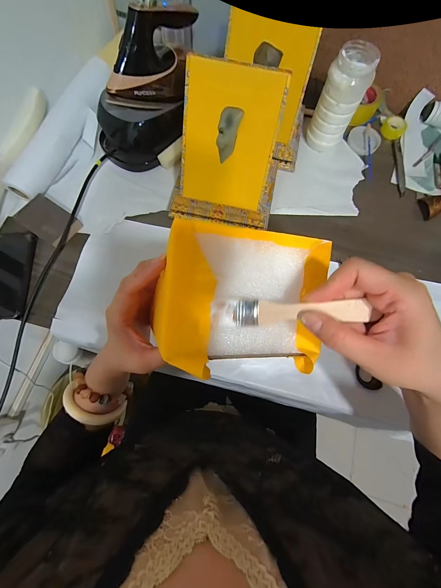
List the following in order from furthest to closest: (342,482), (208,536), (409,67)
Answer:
(409,67)
(342,482)
(208,536)

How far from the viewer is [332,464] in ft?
3.300

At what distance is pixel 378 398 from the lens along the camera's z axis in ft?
1.360

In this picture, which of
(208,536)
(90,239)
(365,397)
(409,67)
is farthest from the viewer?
(409,67)

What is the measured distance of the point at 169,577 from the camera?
0.552ft

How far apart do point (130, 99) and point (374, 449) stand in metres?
1.298

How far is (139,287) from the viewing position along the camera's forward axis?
227 millimetres

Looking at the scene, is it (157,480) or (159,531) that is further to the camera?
(157,480)

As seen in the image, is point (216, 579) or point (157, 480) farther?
point (157, 480)

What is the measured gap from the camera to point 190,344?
0.212m

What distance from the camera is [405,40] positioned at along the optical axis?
0.537 m

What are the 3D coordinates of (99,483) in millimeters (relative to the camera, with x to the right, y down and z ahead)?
(-118, 184, 248)

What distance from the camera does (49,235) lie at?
1.595 ft

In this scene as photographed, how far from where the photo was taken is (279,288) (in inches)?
9.23

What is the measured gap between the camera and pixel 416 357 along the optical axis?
17.9cm

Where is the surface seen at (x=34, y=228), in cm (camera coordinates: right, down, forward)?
(-35.3, -12.4, 48.4)

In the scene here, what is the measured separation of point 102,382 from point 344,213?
1.763ft

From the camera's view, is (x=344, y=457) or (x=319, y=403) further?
(x=344, y=457)

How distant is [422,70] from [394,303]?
0.708 metres

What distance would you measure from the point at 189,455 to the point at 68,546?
119 millimetres

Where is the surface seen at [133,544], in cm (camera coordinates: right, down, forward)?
(-6.5, 18.6, 19.0)

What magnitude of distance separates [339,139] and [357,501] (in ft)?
2.110

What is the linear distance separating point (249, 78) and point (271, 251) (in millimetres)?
310
